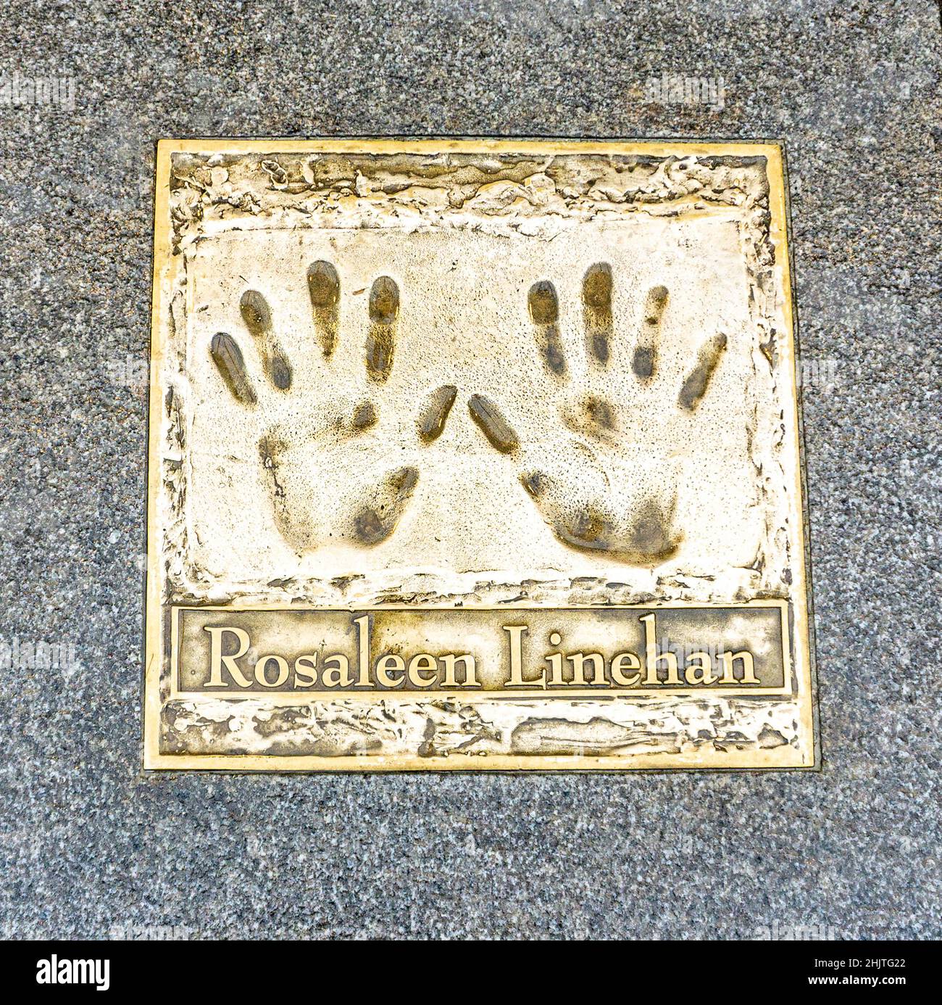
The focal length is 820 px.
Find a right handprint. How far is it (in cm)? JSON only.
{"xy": [606, 422], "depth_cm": 49.7}
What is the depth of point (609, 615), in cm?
49.4
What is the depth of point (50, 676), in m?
0.490
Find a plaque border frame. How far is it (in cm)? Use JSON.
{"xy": [478, 764], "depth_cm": 48.8}
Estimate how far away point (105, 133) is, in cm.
51.0
